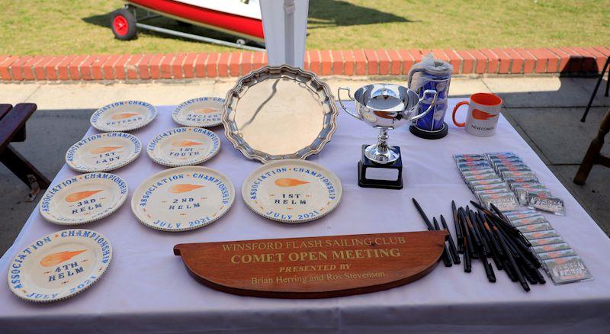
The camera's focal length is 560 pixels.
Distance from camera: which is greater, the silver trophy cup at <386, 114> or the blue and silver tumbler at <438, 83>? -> the blue and silver tumbler
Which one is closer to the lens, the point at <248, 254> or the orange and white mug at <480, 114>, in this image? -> the point at <248, 254>
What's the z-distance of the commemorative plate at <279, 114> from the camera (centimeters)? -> around 126.2 cm
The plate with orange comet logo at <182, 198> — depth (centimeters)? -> around 108.3 cm
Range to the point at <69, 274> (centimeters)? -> around 92.8 cm
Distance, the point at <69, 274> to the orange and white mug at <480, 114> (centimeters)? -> around 89.8 cm
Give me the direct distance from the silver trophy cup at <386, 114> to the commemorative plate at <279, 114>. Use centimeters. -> around 30.1 cm
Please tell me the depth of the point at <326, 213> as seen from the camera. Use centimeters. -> around 104.0 cm
